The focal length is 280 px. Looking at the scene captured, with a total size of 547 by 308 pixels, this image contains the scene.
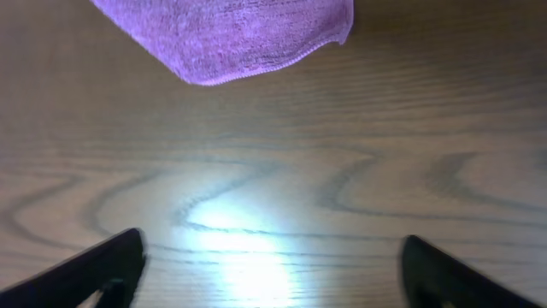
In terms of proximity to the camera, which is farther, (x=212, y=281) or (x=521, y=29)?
(x=212, y=281)

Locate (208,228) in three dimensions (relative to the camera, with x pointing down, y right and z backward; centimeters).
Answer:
(7.1, -5.9, -26.0)

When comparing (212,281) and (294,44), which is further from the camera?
(212,281)

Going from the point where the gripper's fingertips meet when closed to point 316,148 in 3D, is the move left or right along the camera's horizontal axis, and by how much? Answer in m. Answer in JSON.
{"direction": "right", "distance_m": 0.039}

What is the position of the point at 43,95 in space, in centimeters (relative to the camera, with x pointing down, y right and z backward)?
(-5.6, -22.1, -26.6)

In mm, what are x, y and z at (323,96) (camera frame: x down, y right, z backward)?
(-47, 44, -232)

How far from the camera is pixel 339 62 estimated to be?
22.7 cm

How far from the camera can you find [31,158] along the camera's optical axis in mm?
276

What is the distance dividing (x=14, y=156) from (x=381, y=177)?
0.36m

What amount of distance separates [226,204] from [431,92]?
0.20 metres

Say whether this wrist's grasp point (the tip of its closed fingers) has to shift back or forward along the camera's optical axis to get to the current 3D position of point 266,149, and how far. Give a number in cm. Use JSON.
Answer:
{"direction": "forward", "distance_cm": 14.9}

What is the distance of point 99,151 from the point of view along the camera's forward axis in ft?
0.87

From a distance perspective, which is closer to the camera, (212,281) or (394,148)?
(394,148)

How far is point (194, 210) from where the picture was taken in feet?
0.85

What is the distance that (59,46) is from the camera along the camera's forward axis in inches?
10.14

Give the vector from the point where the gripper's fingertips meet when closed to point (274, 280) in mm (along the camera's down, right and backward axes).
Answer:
(84, 4, -163)

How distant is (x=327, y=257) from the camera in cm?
24.9

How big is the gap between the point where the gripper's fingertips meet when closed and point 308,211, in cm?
15.6

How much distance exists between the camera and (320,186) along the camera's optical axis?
9.52 inches

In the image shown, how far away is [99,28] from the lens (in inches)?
9.86

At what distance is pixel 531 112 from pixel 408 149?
0.09 meters

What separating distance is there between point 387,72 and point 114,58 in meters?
0.24

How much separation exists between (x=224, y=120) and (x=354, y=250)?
0.16 metres

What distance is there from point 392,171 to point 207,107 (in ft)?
0.56

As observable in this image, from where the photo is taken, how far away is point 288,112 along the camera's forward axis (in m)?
0.24
